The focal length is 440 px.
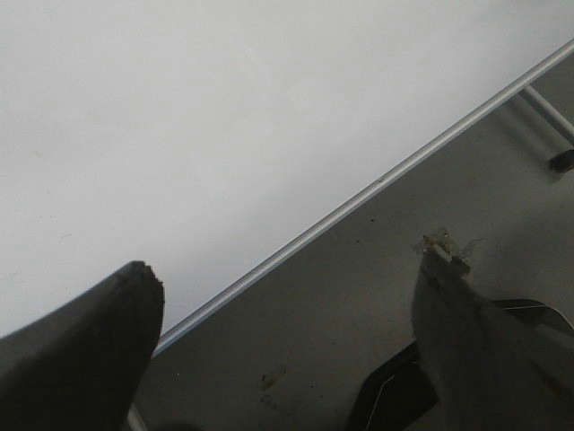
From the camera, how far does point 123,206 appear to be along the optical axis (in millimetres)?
350

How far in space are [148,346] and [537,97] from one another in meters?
1.256

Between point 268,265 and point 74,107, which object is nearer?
point 74,107

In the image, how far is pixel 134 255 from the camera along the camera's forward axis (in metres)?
0.378

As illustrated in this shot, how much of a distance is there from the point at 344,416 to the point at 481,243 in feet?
1.762

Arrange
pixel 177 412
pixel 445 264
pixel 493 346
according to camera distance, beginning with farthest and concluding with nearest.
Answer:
pixel 177 412
pixel 445 264
pixel 493 346

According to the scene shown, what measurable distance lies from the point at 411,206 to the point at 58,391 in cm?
115.0

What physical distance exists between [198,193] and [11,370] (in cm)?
31.3

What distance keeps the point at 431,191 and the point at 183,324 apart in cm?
88.7

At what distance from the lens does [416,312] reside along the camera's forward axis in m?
0.109

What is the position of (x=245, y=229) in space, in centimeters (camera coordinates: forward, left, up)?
(42.2, 4.1, -3.3)

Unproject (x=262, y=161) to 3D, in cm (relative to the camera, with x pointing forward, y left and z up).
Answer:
(38.9, 2.3, 3.0)

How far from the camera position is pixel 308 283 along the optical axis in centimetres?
112.7

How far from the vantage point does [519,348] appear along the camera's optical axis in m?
0.070

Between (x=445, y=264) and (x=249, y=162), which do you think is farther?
(x=249, y=162)

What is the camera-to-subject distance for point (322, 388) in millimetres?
1046

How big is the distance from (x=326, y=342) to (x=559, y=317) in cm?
50.7

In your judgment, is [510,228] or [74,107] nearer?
[74,107]

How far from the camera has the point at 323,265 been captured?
1.138m

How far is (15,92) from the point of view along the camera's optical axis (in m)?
0.277

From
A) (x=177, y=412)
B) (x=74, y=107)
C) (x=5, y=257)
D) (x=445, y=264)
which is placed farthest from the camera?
(x=177, y=412)

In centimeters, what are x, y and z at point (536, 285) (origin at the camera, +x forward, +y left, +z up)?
(108.1, -60.7, -21.8)

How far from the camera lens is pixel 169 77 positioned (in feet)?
1.033
